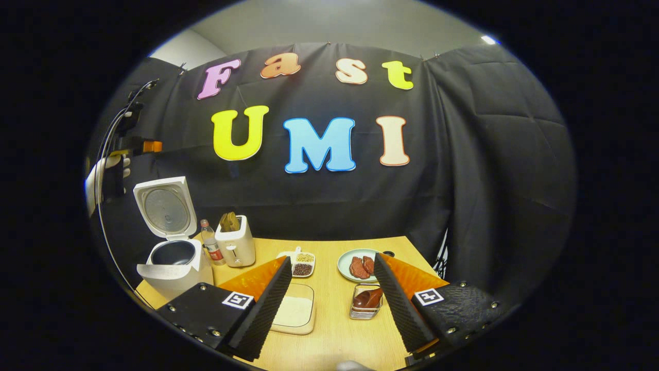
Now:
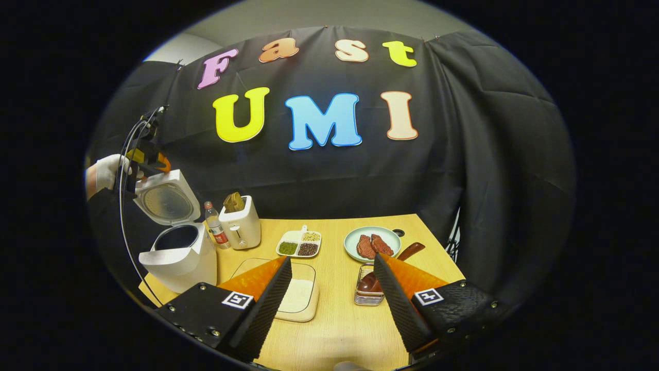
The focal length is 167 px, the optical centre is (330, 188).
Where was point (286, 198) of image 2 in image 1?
[280, 218]
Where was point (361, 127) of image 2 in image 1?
[356, 152]
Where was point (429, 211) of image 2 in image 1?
[417, 232]
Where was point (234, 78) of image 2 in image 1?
[234, 92]
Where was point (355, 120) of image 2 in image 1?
[350, 145]
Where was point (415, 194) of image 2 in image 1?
[404, 217]
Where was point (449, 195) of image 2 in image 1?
[437, 217]
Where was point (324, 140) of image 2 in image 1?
[319, 165]
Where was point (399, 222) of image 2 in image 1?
[389, 244]
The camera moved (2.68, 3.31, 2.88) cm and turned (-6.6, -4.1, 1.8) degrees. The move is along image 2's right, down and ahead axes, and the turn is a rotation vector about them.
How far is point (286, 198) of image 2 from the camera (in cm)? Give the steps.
Match in image 1: (280, 218)
Lens distortion: small
Without the rotation = (280, 218) rotated by (6.6, 4.1, -1.8) degrees = (294, 199)
Shift in x = 294 - 286 = 8 px, too small to triangulate
Depth by eye ≈ 83.4 cm
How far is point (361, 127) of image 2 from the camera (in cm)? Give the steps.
Match in image 1: (356, 152)
Lens distortion: too large to triangulate
Depth by eye ≈ 72.1 cm
